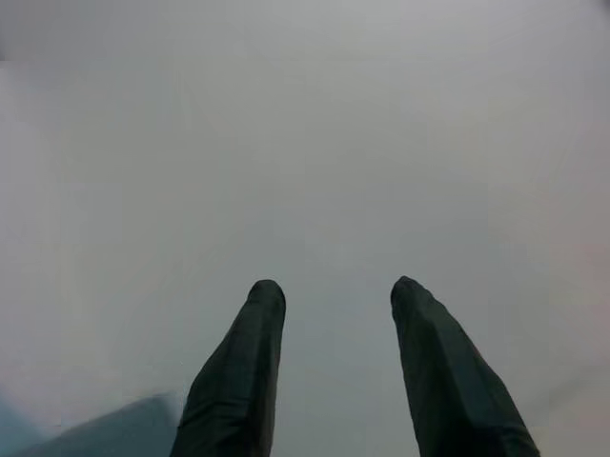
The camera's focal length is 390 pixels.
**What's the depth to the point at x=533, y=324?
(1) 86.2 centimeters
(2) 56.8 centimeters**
1

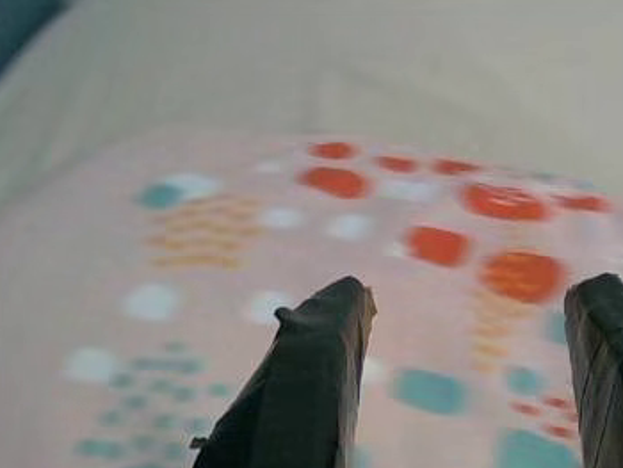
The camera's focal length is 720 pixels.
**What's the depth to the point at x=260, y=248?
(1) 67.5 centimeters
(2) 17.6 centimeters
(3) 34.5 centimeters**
3

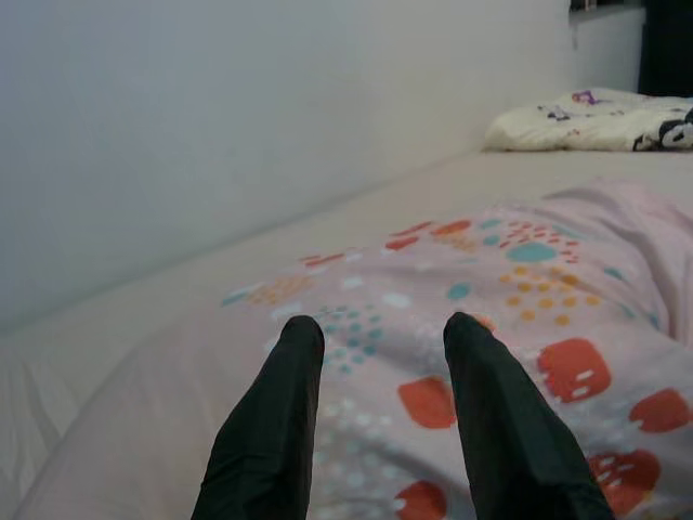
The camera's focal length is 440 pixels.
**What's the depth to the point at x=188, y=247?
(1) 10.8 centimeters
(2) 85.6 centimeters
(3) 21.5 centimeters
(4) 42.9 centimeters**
2

